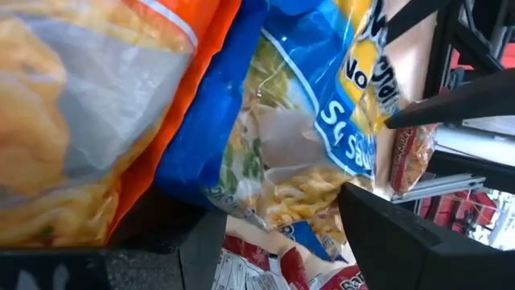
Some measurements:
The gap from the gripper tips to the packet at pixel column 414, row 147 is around 271 millimeters.
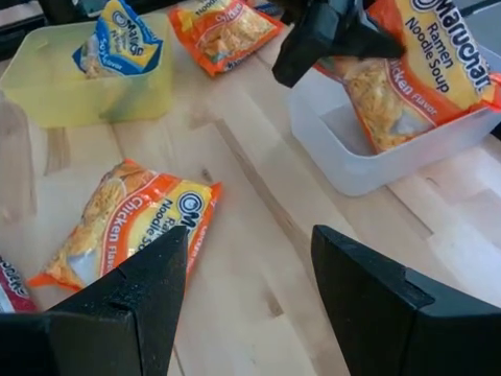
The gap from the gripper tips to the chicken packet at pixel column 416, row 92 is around 246 millimeters.
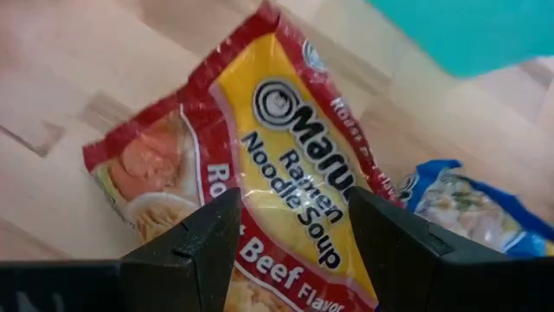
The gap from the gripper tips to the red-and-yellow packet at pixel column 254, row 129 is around 38 millimeters.
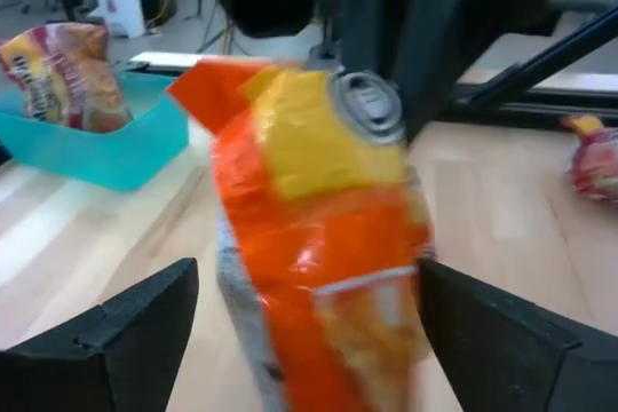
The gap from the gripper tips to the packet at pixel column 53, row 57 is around 386 millimeters.
